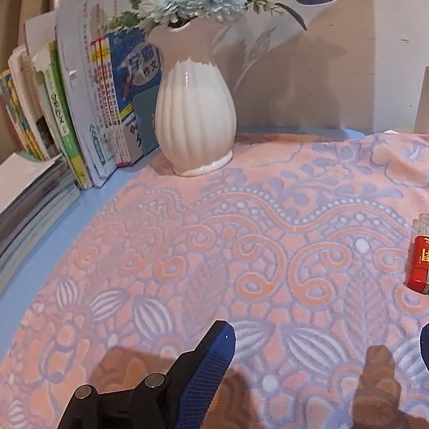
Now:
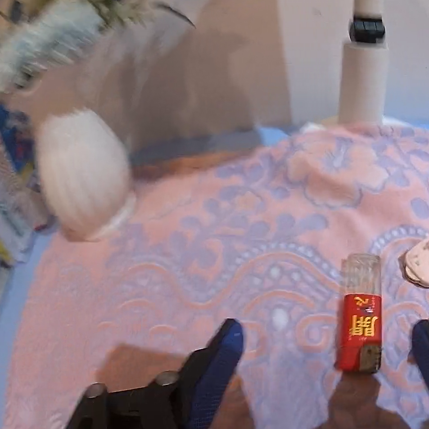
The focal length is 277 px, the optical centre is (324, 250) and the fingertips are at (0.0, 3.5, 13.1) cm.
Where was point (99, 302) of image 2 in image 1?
[189, 214]
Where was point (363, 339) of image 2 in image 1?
out of view
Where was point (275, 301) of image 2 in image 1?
[359, 234]
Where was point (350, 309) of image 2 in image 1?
[421, 245]
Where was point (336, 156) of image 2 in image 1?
[412, 152]
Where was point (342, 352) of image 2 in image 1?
[412, 271]
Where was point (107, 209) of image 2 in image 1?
[212, 151]
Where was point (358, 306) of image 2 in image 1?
[427, 244]
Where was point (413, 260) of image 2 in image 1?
out of view
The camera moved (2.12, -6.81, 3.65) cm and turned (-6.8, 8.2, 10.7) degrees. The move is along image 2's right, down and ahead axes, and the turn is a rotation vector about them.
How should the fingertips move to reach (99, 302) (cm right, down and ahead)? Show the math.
Match in image 1: (189, 214)
Lens distortion: too large to triangulate
Estimated depth ≈ 15.3 cm
Right of the camera ≈ -16.8 cm
Down from the camera ≈ 3.9 cm
From the fingertips = (right, down, depth) - fingertips = (-16.8, 3.9, 15.3) - (0.0, 3.5, 13.1) = (-16.8, 0.4, 2.2) cm
Between the fingers? no
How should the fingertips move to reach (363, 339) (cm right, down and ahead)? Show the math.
Match in image 1: out of view, so can't triangulate
Estimated depth ≈ 14.0 cm
Right of the camera ≈ 2.1 cm
Down from the camera ≈ 4.7 cm
From the fingertips = (right, down, depth) - fingertips = (2.1, 4.7, 14.0) - (0.0, 3.5, 13.1) = (2.1, 1.2, 0.9) cm
Between the fingers? maybe
